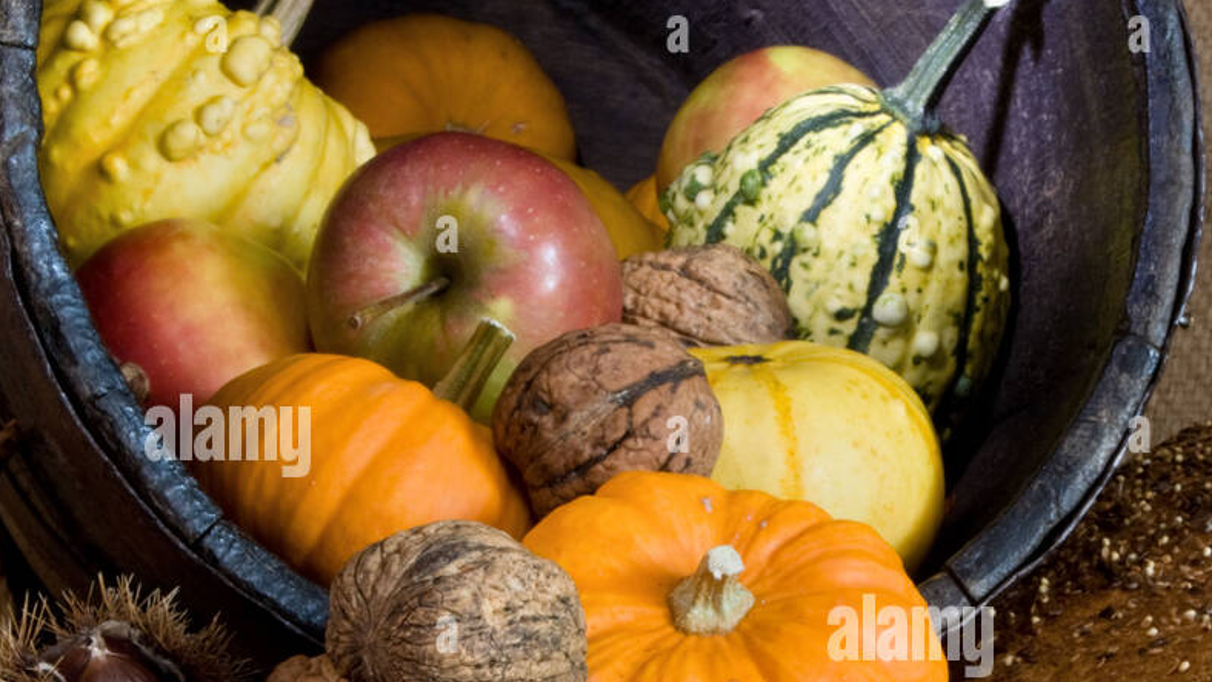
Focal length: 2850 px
the red apple at 459,259, width
No need to be exact.
=> I'd put it at 6 centimeters.
How far is the orange mini pumpkin at 748,610 to the red apple at 459,259? No need to be exact.
=> Roughly 10 centimeters.
